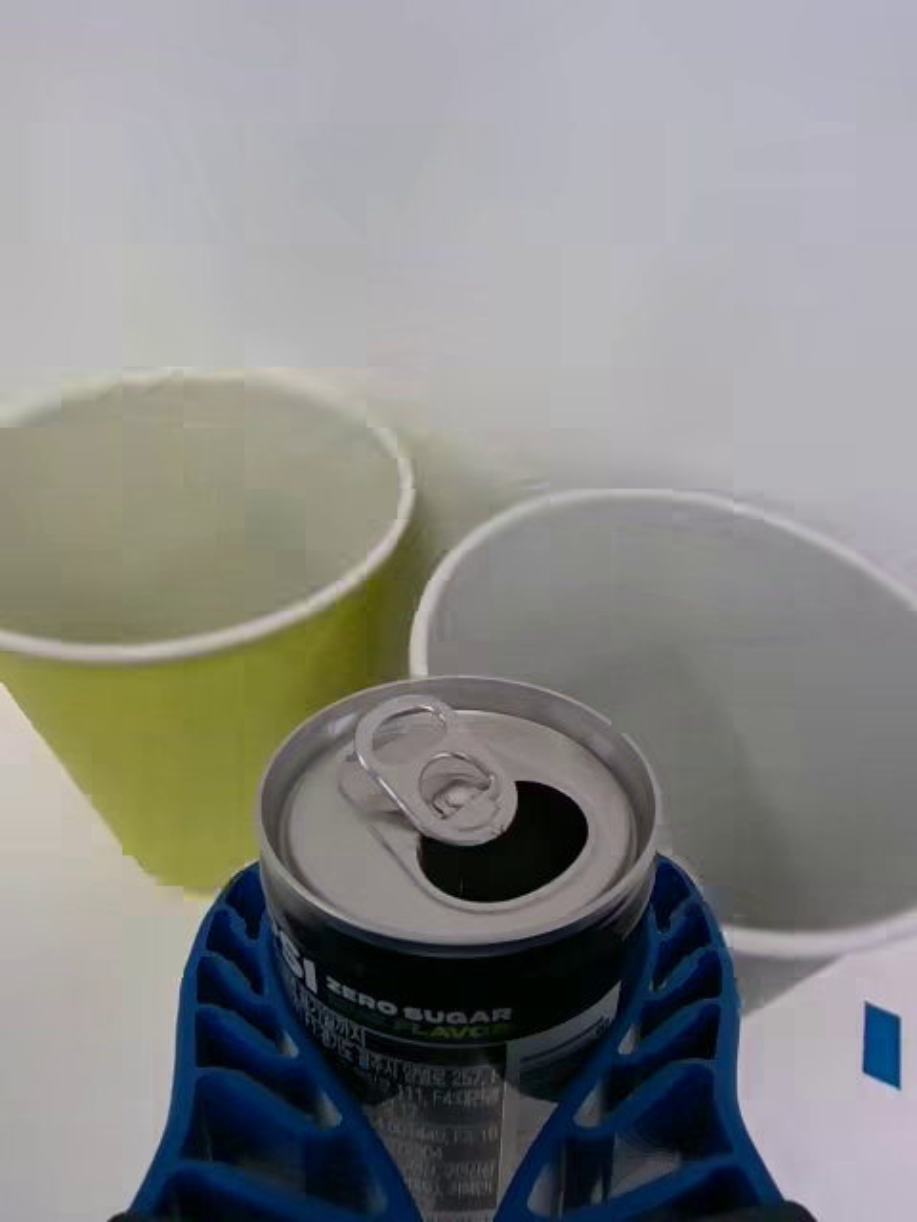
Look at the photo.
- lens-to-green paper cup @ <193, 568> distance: 449 millimeters
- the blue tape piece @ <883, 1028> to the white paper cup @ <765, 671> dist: 213 millimeters
